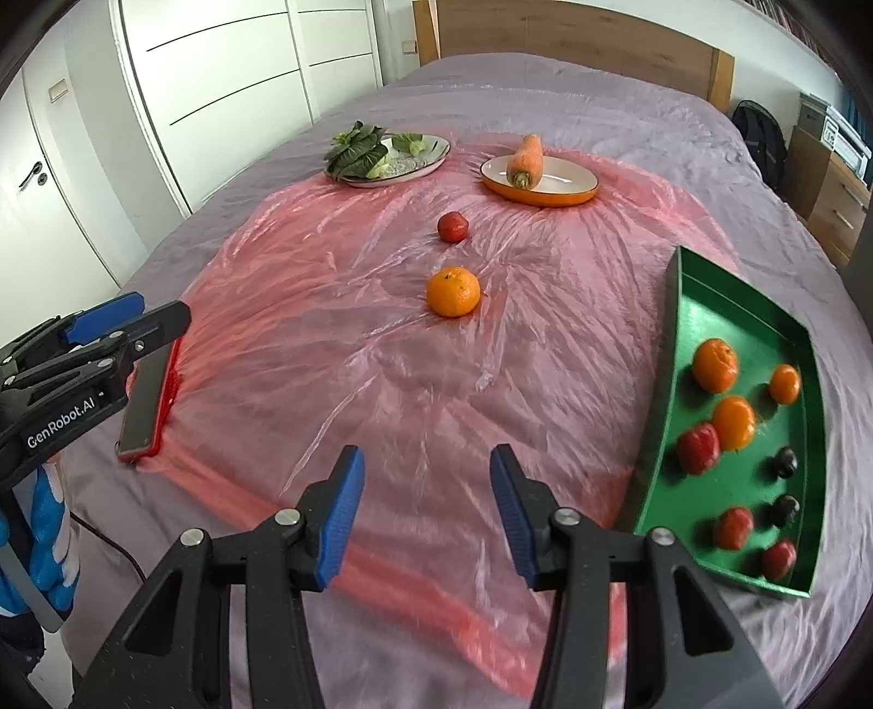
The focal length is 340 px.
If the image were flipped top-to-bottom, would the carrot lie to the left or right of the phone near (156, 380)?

right

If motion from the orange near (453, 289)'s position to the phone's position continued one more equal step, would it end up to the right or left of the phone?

left

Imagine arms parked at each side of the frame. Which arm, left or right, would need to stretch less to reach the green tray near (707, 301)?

right

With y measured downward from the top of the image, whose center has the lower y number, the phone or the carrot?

the carrot

